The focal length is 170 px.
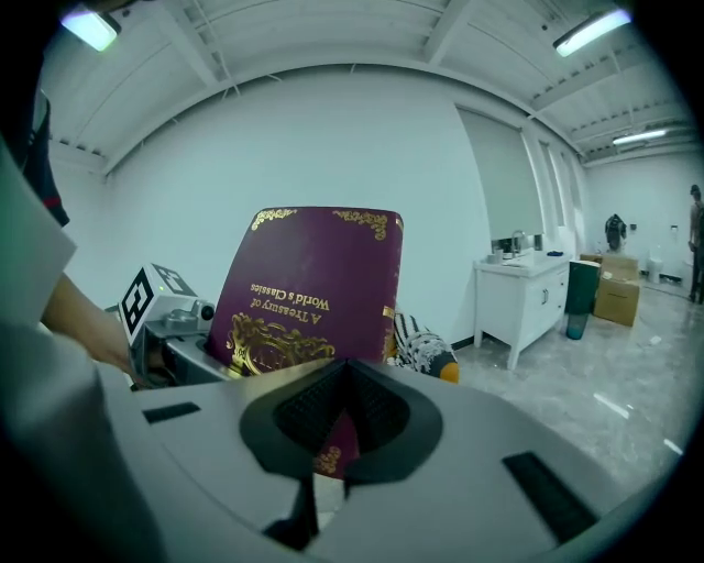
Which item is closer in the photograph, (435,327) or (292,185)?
(292,185)

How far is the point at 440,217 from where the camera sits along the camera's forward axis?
1.156 m

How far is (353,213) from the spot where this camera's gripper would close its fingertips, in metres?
0.113

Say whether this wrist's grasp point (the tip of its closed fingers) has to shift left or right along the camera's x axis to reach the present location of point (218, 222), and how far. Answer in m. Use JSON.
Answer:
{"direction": "left", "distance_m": 0.987}

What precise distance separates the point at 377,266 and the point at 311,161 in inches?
49.95

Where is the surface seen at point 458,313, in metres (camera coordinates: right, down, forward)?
(0.941, 0.312, 1.282)

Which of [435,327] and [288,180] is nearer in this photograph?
[288,180]

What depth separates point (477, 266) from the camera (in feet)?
3.892

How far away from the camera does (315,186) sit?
106.0 cm

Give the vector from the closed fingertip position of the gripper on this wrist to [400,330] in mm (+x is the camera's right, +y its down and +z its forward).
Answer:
(318, 268, 862)

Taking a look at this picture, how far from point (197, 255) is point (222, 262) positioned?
26.0 cm

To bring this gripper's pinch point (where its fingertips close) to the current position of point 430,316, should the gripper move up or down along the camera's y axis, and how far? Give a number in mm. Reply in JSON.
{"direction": "down", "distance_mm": 257}

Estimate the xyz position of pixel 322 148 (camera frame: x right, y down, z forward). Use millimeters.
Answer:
(-200, -946, 1023)

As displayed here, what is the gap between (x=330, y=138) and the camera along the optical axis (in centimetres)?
101.3

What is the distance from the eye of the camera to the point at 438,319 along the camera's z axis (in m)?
1.271

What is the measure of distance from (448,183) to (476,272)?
0.782 meters

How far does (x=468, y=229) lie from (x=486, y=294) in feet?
1.847

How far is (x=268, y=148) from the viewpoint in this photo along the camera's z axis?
3.233 ft

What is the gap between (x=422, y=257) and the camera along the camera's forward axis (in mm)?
1189

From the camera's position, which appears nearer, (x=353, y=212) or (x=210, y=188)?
(x=353, y=212)

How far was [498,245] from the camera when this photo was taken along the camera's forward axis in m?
1.395

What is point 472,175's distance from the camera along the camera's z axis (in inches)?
44.27

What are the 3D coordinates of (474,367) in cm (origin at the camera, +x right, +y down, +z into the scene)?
(103.1, 74.4, 108.5)

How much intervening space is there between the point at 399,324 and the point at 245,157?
165.4cm

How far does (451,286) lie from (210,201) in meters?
2.045
